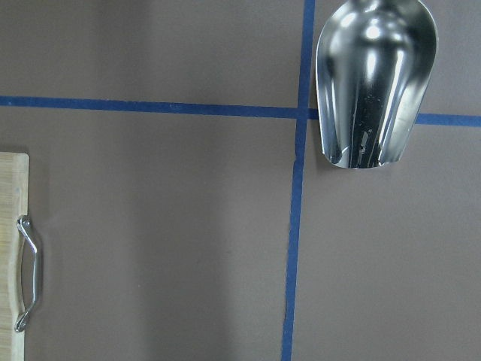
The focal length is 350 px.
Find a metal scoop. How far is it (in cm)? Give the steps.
Position in the image: (378, 44)
Endpoints: (316, 84), (427, 84)
Size in pixels = 427 - 316 = 111 px
Actual size ≈ 9.7 cm
Depth = focal length * actual size / size in pixels = 350 * 9.7 / 111 = 30.6 cm
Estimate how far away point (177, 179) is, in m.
0.35
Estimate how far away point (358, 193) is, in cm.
33.8
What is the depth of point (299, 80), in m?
0.33
